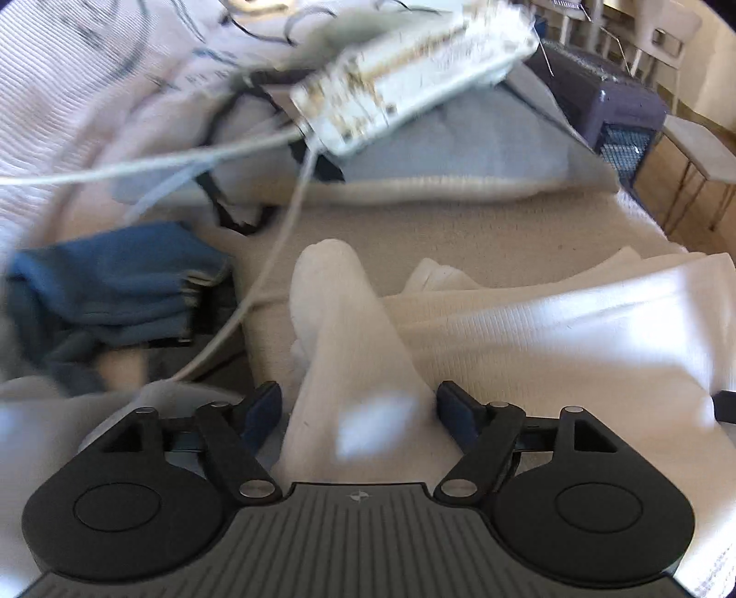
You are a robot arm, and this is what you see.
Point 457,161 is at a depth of 19.8 cm.
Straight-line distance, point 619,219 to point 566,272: 9.6 cm.
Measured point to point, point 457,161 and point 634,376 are 16.4 cm apart.
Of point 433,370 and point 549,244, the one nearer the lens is point 433,370.
